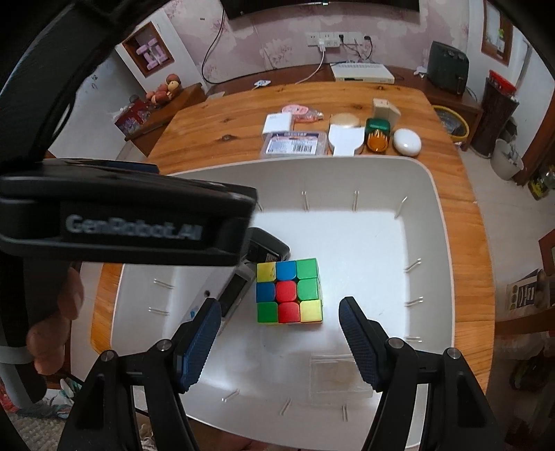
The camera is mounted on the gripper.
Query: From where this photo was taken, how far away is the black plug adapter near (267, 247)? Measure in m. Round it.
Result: Somewhere near 0.22 meters.
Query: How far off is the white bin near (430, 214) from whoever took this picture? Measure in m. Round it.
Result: Looks like 0.15 meters.
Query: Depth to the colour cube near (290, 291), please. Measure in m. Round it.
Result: Around 0.17 meters.
